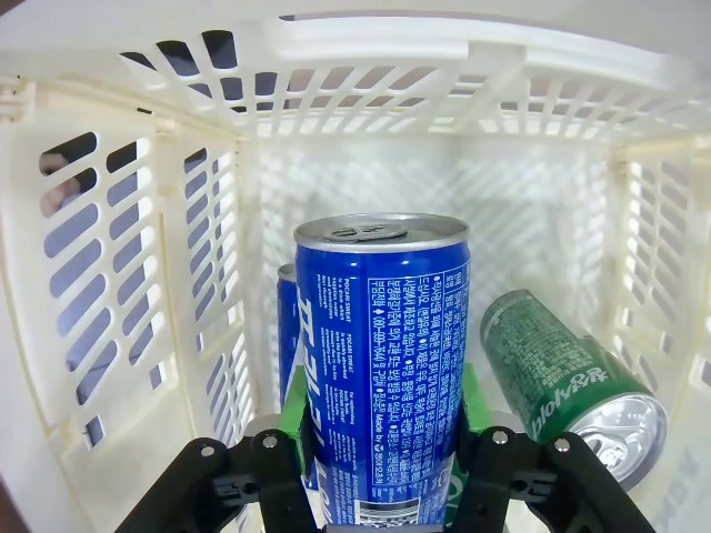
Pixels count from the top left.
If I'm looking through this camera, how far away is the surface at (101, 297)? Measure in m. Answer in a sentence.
The distance between the lens and the surface at (101, 297) is 0.111 m.
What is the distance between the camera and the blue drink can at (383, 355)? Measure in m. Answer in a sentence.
The depth of the blue drink can at (383, 355) is 0.101 m.
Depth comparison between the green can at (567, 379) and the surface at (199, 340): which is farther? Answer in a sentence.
Measured from the camera, the farther of the green can at (567, 379) and the surface at (199, 340) is the surface at (199, 340).
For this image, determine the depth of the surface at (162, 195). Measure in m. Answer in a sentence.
In camera coordinates, the surface at (162, 195) has a depth of 0.145 m.
